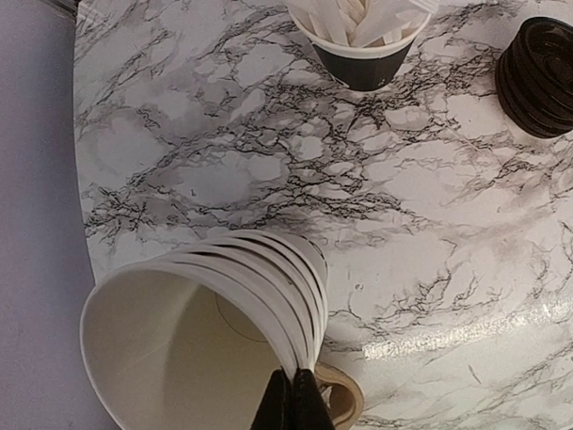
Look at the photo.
Find which of the point at (342, 326) and the point at (116, 16) lies farther from the camera.
(a) the point at (116, 16)
(b) the point at (342, 326)
a
Need depth of the point at (533, 235) from the camera.
(a) 230 millimeters
(b) 620 millimeters
(c) 377 millimeters
a
Compute the depth of the point at (169, 244) in camera coordinates.
(a) 315 millimeters
(b) 447 millimeters
a
Estimate the distance between the camera and the point at (435, 177).
(a) 56 millimeters
(b) 251 millimeters
(c) 153 millimeters
(d) 93 millimeters
b
Distance of the point at (476, 115) from the lens?
(a) 109 millimeters
(b) 239 millimeters
(c) 50 millimeters
b
